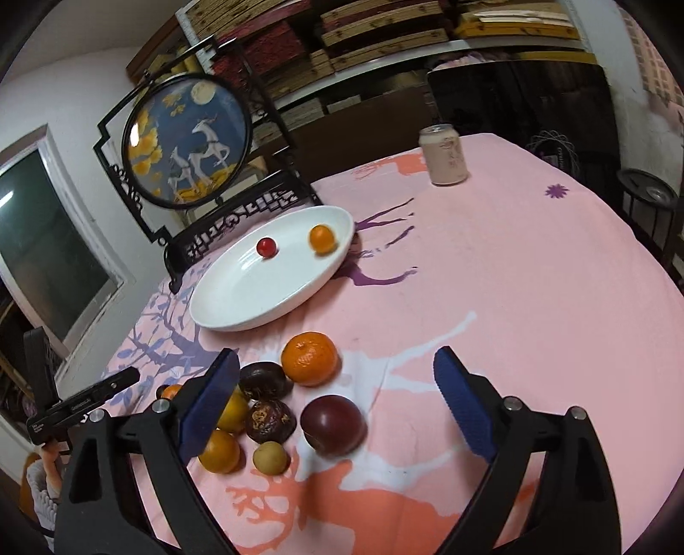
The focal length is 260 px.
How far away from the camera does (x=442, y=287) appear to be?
8.75 inches

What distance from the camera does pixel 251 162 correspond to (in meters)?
1.163

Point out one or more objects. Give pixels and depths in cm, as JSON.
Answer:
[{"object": "round deer painting", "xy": [187, 141], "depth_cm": 42.7}, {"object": "small orange fruit", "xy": [321, 238], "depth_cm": 32.7}, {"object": "dark plum", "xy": [334, 423], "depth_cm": 13.5}, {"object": "small red fruit", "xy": [266, 246], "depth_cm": 38.9}, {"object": "white plate", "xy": [240, 308], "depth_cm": 32.5}, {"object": "pale drink can", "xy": [444, 155], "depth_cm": 33.3}]

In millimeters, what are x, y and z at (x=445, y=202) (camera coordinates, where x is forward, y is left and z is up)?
(328, -146, 105)

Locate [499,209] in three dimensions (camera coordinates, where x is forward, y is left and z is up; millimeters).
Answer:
(265, -193, 84)

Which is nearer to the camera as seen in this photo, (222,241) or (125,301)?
(222,241)

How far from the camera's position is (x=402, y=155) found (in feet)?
1.854

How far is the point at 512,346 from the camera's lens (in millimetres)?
149

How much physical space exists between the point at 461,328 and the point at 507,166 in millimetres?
319

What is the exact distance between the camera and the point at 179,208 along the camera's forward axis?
0.485 metres

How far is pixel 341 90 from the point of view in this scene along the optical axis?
993mm

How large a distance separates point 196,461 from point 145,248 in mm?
1438

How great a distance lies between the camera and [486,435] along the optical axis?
0.201 feet

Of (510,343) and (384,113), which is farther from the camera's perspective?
(384,113)

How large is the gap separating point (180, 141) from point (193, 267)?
29.7cm

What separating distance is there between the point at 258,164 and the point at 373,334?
1211 mm

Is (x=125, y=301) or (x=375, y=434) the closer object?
(x=375, y=434)

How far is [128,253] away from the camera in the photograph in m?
1.088
